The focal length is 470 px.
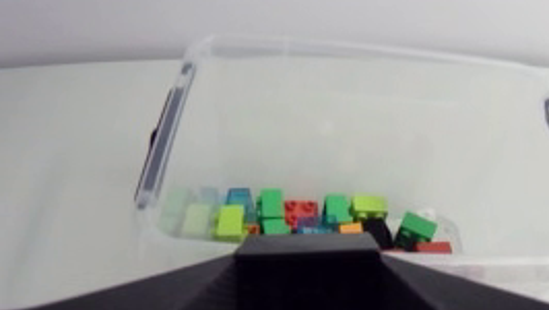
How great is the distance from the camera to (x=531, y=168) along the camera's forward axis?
0.335m

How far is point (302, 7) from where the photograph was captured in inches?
23.06

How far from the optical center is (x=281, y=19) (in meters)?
0.596

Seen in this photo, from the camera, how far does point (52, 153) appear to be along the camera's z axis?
0.484 m

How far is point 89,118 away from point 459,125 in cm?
40.6

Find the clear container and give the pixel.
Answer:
[368, 56]

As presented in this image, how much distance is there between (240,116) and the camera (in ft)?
1.230

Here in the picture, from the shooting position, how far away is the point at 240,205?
38.0cm

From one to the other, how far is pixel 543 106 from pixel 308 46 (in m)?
0.191

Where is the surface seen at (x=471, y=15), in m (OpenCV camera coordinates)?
(0.280, -0.199, 0.606)

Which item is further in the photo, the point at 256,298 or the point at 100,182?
the point at 100,182

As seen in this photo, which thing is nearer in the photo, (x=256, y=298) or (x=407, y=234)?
(x=256, y=298)

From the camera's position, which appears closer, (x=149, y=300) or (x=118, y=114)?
(x=149, y=300)

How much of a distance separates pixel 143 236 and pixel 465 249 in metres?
0.330

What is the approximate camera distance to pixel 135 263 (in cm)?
40.0

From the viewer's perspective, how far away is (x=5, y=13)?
0.540 metres

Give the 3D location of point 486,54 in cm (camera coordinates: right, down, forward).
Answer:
(32.6, -15.4, 65.9)

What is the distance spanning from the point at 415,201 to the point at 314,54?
0.182 metres
